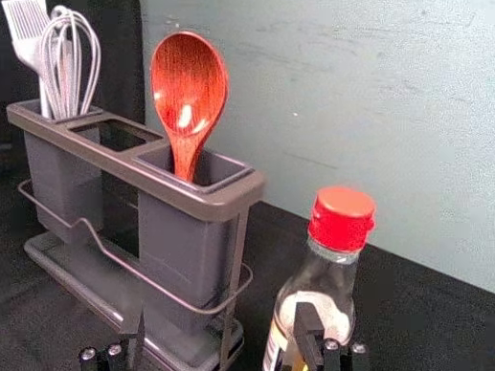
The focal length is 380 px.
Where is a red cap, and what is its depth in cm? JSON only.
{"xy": [342, 224], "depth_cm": 18.3}
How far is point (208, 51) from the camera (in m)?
0.23
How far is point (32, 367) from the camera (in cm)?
28.3
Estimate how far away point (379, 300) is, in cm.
37.1
